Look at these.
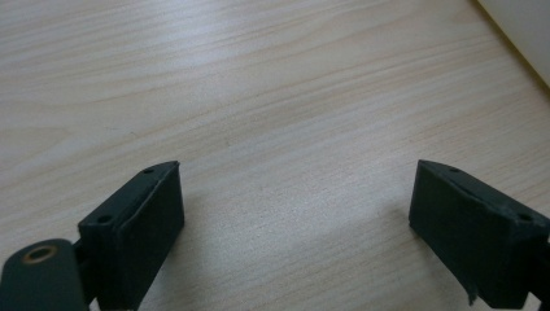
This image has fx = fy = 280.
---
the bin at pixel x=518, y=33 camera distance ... 14.5 centimetres
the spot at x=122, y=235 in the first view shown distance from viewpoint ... 5.5 centimetres
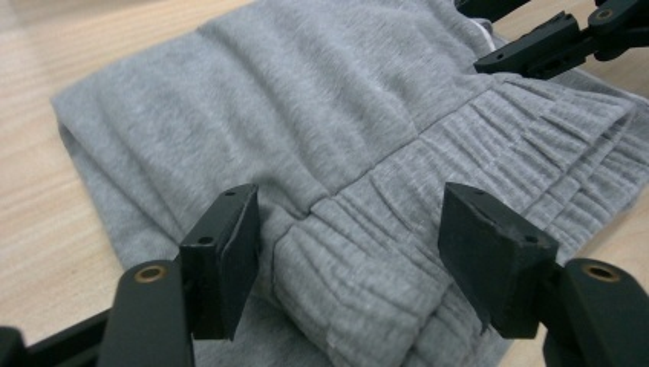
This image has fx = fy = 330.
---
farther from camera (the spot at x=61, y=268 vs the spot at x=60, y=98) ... the spot at x=60, y=98
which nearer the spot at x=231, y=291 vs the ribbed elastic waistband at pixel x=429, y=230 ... the spot at x=231, y=291
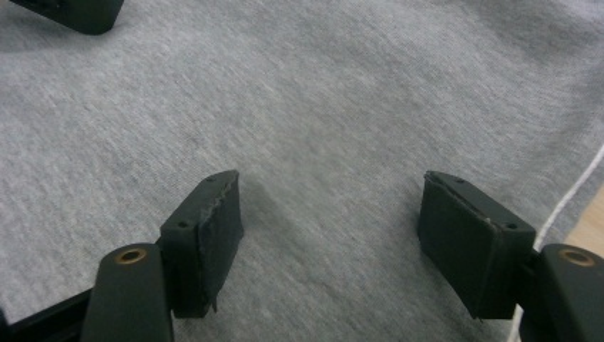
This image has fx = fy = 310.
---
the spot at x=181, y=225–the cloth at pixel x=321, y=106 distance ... 6.7 centimetres
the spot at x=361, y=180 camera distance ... 9.7 centimetres
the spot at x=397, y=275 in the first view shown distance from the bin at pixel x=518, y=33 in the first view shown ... 14.5 centimetres
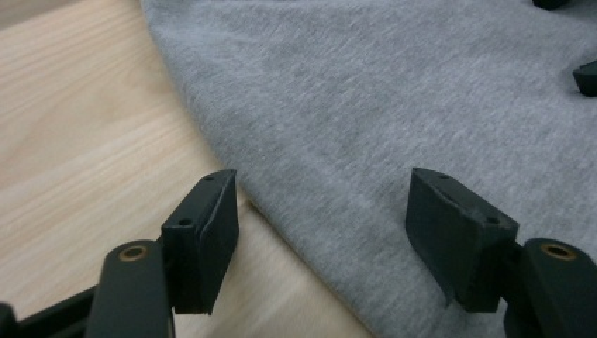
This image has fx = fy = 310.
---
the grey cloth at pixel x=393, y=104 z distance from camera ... 11.3 centimetres
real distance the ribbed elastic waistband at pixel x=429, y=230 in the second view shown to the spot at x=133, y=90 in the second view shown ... 13.0 centimetres
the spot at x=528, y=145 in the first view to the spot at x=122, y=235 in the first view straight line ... 15.0 centimetres
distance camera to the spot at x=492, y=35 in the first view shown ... 15.1 centimetres
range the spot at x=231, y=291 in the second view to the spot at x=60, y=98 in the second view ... 13.5 centimetres
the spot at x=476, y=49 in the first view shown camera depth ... 14.5 centimetres
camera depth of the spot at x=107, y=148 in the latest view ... 12.3 centimetres
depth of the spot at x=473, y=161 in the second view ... 11.0 centimetres
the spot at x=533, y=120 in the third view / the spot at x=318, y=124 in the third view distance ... 8.5 centimetres
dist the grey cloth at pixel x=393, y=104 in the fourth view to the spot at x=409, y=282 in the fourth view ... 6.3 centimetres
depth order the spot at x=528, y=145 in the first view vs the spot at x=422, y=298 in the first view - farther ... the spot at x=528, y=145 in the first view
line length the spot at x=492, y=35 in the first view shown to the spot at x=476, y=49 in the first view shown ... 1.7 centimetres
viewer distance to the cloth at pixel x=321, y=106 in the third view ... 11.2 centimetres
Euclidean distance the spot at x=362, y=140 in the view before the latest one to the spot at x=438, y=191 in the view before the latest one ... 3.1 centimetres
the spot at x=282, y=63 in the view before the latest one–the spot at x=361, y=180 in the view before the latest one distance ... 6.0 centimetres
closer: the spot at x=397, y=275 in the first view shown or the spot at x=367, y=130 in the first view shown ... the spot at x=397, y=275 in the first view shown
